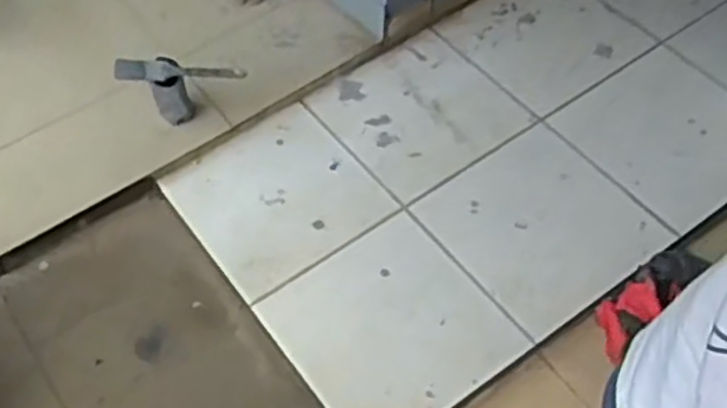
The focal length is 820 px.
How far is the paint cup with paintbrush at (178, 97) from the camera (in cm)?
193.8
